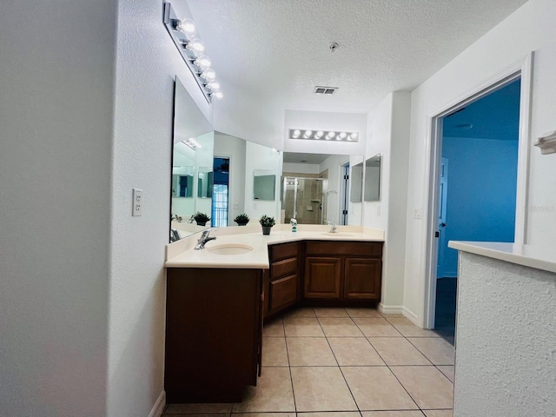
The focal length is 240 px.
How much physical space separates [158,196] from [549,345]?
1444 millimetres

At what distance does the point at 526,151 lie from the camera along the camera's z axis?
1.37m

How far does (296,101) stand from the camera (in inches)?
113

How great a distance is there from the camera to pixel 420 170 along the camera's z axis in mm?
2357

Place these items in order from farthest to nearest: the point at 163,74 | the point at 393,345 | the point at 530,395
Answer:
the point at 393,345 → the point at 163,74 → the point at 530,395

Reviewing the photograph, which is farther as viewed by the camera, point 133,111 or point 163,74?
point 163,74

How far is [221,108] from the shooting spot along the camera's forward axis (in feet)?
7.88

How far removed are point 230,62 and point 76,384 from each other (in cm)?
230

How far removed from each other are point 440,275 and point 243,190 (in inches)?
144

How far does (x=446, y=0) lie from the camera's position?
143cm

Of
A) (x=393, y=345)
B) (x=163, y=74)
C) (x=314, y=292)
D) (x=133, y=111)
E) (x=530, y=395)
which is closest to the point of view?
(x=530, y=395)

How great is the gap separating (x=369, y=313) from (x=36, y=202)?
2813 millimetres

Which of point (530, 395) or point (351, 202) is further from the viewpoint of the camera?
point (351, 202)

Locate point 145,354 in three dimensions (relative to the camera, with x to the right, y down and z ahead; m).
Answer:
(-0.62, 0.68, 1.12)

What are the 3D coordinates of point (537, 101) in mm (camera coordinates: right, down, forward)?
(1426, -590, 1326)

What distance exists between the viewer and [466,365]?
0.78m

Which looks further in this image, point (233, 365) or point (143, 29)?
point (233, 365)

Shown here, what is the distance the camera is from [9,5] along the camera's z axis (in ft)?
2.48

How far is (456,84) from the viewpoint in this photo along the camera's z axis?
6.43 ft

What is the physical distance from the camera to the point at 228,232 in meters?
2.47

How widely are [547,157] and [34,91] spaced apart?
7.41 ft

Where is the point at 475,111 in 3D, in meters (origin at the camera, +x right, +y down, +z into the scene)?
(2.28, -1.12, 2.79)

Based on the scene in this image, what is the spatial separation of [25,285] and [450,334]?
295cm
